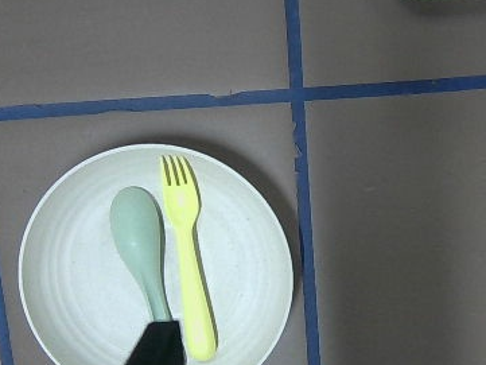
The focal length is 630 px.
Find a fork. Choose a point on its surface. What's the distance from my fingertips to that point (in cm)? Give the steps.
Where the fingertips would meet: pixel (370, 336), depth ≈ 15.9 cm
Fork: pixel (177, 175), depth ≈ 47.1 cm
Ahead = object depth - fingertip depth = 47.1 - 15.9 = 31.2 cm
Right of the fingertips ≈ -12.2 cm
Down from the fingertips ≈ -4.5 cm
Straight-line distance = √(ahead² + right² + down²) = √(31.2² + (-12.2)² + (-4.5)²) = 33.8 cm
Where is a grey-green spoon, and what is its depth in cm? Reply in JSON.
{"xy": [135, 218], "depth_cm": 47.7}
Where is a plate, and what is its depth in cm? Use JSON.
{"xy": [85, 303], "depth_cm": 49.1}
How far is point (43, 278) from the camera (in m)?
0.476
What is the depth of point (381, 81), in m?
0.466
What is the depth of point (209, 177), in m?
0.476
